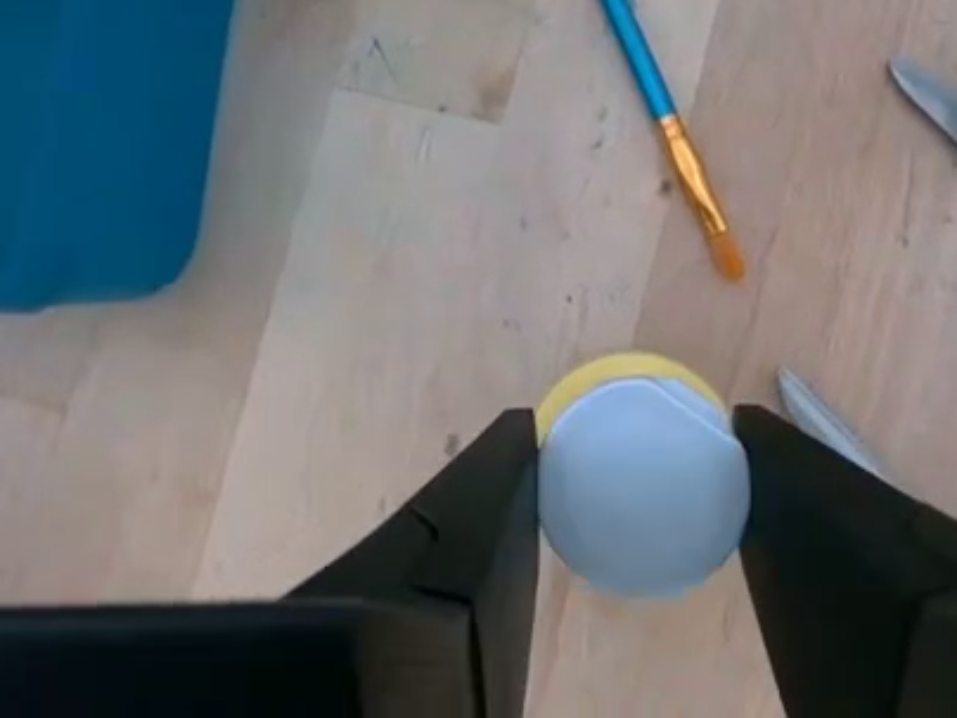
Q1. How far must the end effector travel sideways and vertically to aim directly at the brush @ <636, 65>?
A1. That's 0.4 inches to the right and 1.8 inches up.

